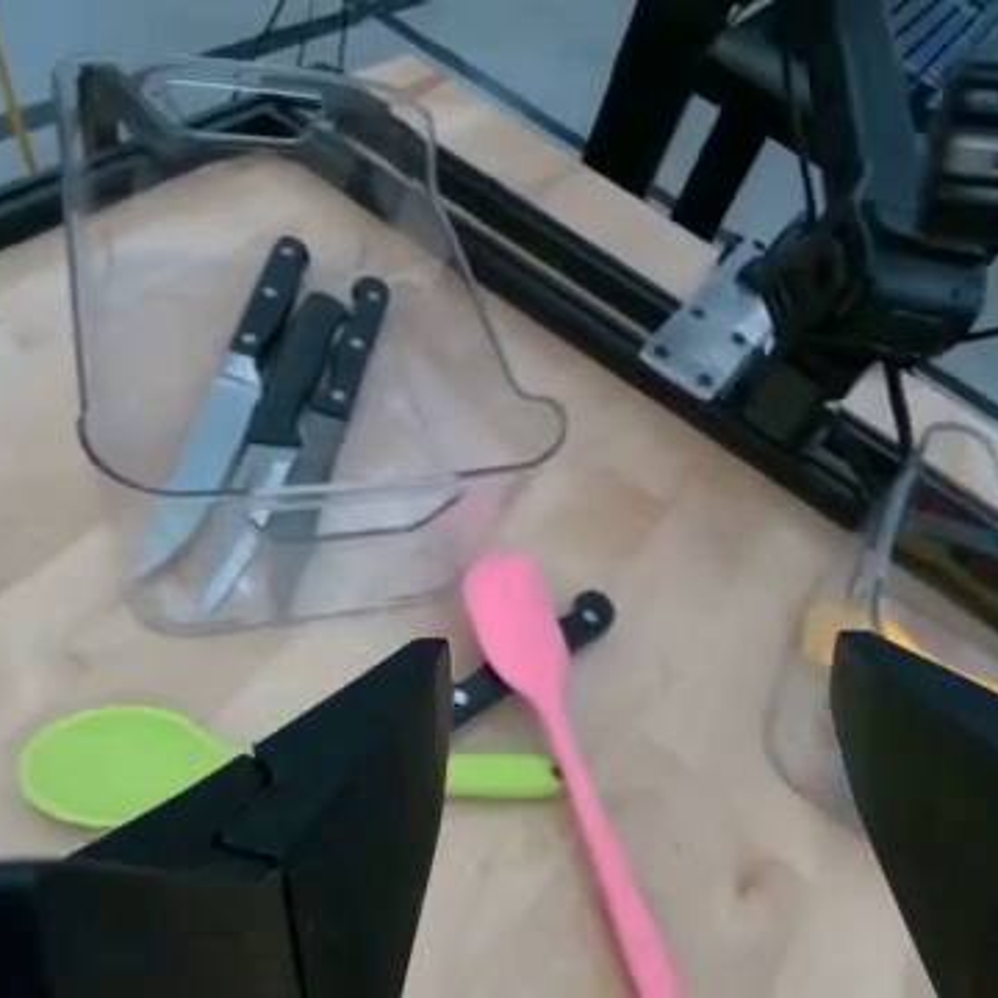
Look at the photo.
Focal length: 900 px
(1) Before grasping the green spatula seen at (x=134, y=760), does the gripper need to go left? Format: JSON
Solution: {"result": true}
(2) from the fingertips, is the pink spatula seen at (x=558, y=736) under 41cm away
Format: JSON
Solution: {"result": true}
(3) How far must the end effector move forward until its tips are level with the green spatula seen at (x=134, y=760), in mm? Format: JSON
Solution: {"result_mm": 166}
